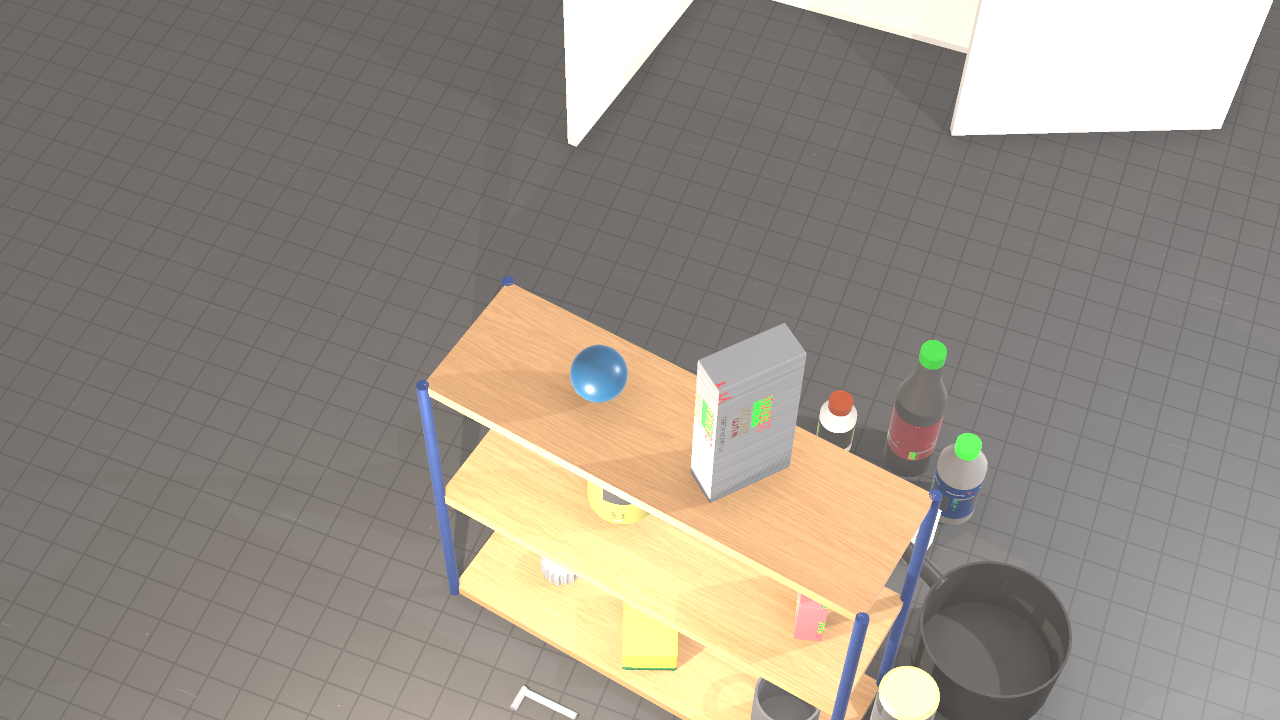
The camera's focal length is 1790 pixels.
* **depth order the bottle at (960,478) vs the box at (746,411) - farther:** the bottle
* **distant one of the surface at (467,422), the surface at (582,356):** the surface at (467,422)
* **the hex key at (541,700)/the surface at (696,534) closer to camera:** the surface at (696,534)
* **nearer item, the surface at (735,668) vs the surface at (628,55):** the surface at (735,668)
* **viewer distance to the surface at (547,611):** 2.10 meters
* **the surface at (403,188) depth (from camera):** 2.49 meters
